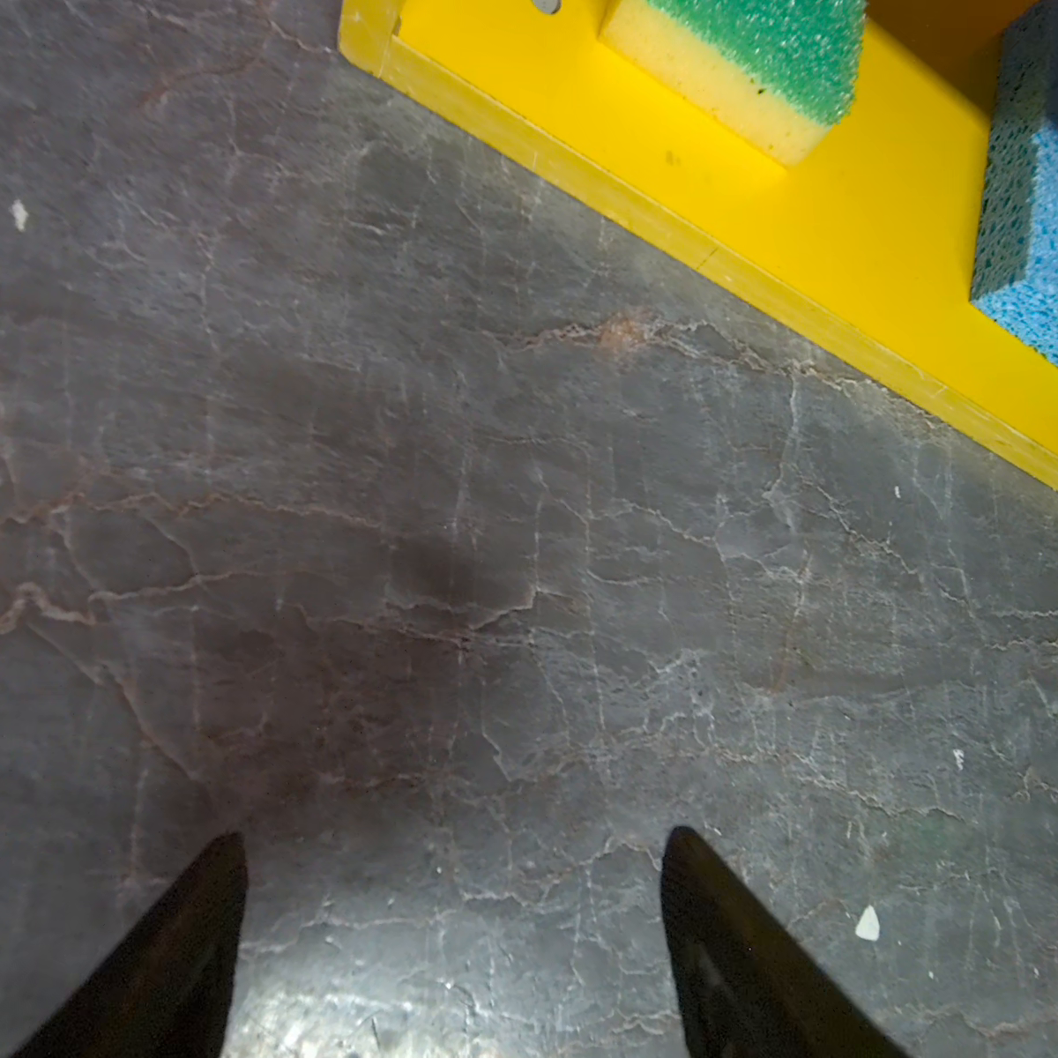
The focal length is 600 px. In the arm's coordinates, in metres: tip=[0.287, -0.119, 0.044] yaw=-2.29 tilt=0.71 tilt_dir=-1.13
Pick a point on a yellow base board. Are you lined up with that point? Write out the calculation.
Yellow base board: pixel (839, 240)
Going straight down, the gripper lands at: (391, 806)
Error right in the picture ≈ 0.134 m
Error up in the picture ≈ 0.146 m
Picture right, in the arm's axes = (cos(yaw), sin(yaw)) = (cos(-2.29), sin(-2.29)) = (-0.659, -0.752)
Picture up, in the arm's axes = (-sin(yaw), cos(yaw)) = (0.752, -0.659)
Move = error right · picture right + error up · picture up = 0.134 · (-0.659, -0.752) + 0.146 · (0.752, -0.659) = (0.021, -0.197) m
Target = tip + move = (0.287, -0.119) + (0.021, -0.197) = (0.308, -0.316) m
Length of the move = √(0.021² + (-0.197)²) = 0.198 m
Lined up (within 0.02 m)? 0.198 ≥ 0.02, so no
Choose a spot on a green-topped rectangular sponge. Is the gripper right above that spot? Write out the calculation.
Green-topped rectangular sponge: pixel (763, 60)
Going straight down, the gripper lands at: (391, 806)
Error right in the picture ≈ 0.089 m
Error up in the picture ≈ 0.172 m
Picture right, in the arm's axes = (cos(yaw), sin(yaw)) = (cos(-2.29), sin(-2.29)) = (-0.659, -0.752)
Picture up, in the arm's axes = (-sin(yaw), cos(yaw)) = (0.752, -0.659)
Move = error right · picture right + error up · picture up = 0.089 · (-0.659, -0.752) + 0.172 · (0.752, -0.659) = (0.071, -0.180) m
Target = tip + move = (0.287, -0.119) + (0.071, -0.180) = (0.358, -0.299) m
Length of the move = √(0.071² + (-0.180)²) = 0.193 m
Lined up (within 0.02 m)? 0.193 ≥ 0.02, so no
